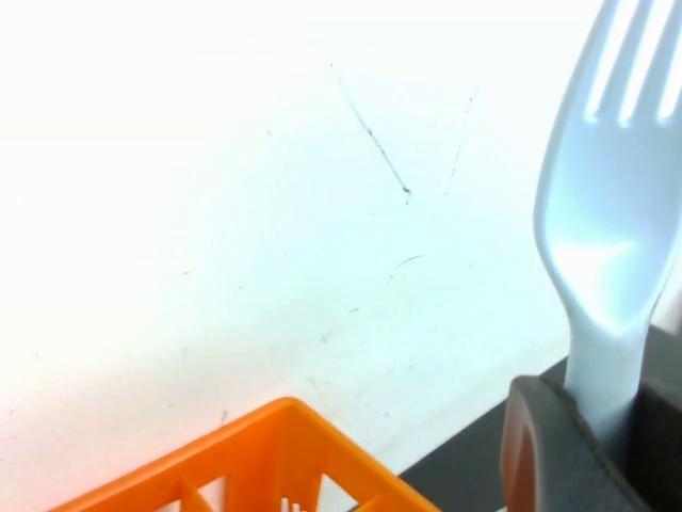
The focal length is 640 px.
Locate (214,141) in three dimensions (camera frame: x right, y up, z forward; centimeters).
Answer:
(-4.6, 4.7, 24.5)

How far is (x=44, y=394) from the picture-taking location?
245 mm

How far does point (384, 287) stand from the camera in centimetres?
37.5

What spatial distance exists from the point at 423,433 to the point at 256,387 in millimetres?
229

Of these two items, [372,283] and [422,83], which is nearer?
[422,83]

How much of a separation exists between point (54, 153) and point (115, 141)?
0.020 m

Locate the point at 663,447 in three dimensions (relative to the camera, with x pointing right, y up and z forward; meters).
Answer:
(0.049, -0.028, 0.098)

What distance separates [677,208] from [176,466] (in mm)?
244

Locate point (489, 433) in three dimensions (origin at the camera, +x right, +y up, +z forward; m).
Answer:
(0.139, -0.154, 0.588)

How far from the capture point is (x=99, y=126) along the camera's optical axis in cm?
21.3

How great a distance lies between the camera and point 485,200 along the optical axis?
41.0 cm

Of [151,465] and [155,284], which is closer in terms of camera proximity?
[155,284]

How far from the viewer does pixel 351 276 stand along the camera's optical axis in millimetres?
344

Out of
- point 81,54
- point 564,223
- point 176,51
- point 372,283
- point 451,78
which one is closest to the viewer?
point 564,223

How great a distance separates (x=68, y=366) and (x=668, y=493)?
213 millimetres

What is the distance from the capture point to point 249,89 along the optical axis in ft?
0.806

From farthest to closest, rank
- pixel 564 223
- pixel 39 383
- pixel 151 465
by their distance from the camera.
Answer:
pixel 151 465, pixel 39 383, pixel 564 223

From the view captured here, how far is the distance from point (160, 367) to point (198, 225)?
68 millimetres

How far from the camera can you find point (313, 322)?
1.126ft

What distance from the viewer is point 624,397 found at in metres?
0.119

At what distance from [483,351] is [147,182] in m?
0.364

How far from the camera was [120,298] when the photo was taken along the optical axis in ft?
0.811

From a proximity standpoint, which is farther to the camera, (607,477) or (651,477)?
(651,477)
